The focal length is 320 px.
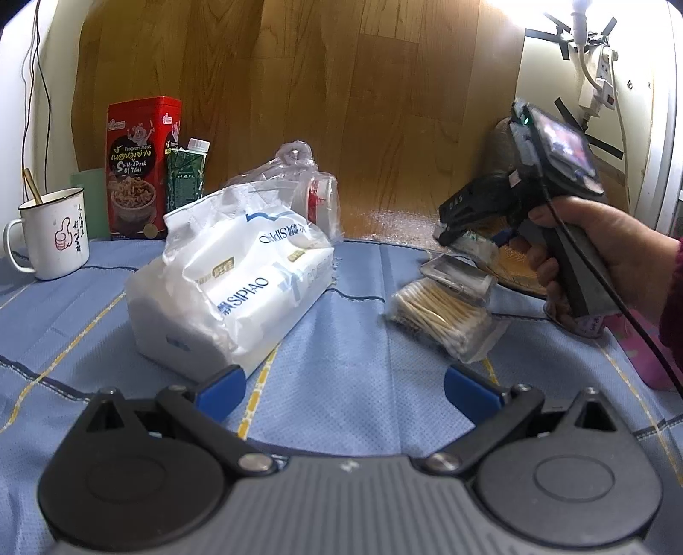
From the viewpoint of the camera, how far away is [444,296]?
25.7cm

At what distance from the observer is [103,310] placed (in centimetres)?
20.6

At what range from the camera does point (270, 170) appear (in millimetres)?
386

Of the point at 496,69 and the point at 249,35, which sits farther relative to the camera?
the point at 496,69

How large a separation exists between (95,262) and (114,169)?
0.404ft

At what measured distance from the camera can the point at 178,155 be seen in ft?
1.031

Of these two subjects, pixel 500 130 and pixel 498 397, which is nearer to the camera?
pixel 498 397

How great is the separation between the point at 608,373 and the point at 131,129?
1.879 ft

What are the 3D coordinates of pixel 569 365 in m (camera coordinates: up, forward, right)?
(-0.061, 0.222, 0.189)

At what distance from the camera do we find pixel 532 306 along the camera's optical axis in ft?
1.030

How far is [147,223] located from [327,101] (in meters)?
0.298

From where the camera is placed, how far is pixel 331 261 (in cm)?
27.3

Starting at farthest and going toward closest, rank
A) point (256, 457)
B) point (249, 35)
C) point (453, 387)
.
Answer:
point (249, 35)
point (453, 387)
point (256, 457)

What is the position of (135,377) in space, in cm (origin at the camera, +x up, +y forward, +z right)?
(-5.1, 15.7, -12.9)

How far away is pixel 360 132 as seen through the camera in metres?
0.425

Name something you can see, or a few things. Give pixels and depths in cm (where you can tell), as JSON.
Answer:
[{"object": "red snack box", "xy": [139, 167], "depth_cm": 30.5}, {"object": "white mug", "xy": [53, 233]}, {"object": "green carton", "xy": [186, 173], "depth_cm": 32.7}]

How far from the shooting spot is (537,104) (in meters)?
0.400

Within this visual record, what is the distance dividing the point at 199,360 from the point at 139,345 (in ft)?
0.194
